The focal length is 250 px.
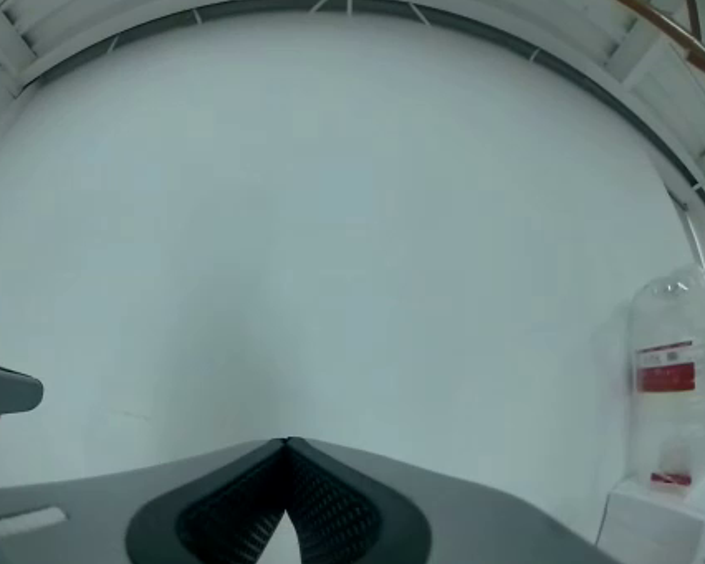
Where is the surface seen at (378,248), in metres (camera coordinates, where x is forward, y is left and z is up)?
(0.460, -0.046, 0.059)

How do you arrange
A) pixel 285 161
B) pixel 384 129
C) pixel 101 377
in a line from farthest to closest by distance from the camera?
pixel 384 129
pixel 285 161
pixel 101 377

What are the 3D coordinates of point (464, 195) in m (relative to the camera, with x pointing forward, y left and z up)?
(0.545, -0.246, 0.188)

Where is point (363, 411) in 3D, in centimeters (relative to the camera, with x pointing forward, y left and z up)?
(35.5, -2.3, -19.4)

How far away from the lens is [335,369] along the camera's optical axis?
37.1 centimetres

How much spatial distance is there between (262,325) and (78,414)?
41.5 centimetres

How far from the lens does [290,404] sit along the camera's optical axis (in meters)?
0.340

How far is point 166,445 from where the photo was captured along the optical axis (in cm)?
27.4

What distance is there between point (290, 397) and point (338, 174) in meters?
0.438

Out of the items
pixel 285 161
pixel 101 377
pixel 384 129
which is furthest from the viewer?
pixel 384 129

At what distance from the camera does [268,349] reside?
364 millimetres

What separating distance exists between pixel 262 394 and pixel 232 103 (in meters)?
0.744

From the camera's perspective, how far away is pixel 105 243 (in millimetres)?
381

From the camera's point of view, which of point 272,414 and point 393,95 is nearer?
point 272,414

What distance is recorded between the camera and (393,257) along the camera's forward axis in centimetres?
45.9

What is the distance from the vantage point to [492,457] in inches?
14.20

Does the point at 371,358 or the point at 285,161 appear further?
the point at 285,161

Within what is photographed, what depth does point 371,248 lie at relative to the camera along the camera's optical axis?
18.04 inches

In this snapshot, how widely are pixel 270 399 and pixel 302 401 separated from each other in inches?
1.92

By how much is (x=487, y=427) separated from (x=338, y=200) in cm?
48.7

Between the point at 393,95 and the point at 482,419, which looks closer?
the point at 482,419

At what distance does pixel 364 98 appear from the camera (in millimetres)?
640

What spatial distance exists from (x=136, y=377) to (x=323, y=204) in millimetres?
470
